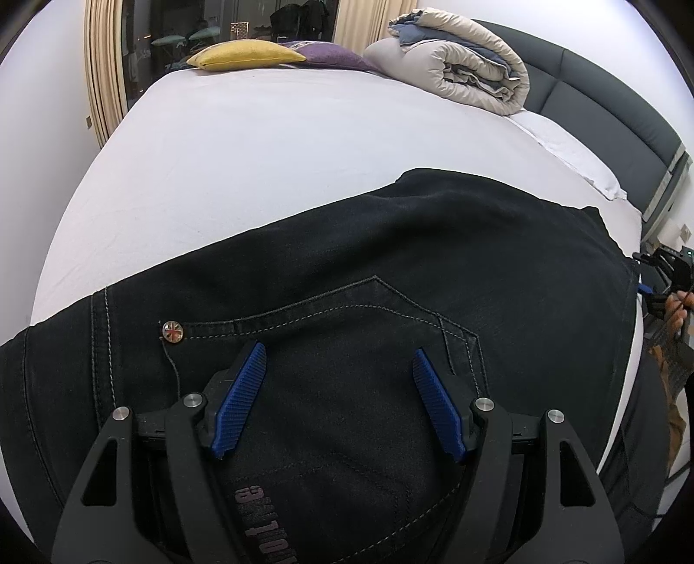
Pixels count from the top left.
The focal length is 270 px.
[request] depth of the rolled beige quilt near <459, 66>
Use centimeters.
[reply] 83.4cm
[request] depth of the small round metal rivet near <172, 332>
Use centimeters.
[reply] 12.2cm
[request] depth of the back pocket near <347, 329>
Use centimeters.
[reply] 14.2cm
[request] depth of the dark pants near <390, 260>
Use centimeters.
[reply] 17.3cm
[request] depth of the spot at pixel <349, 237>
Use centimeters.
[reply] 17.0cm
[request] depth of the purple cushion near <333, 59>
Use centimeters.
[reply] 88.7cm
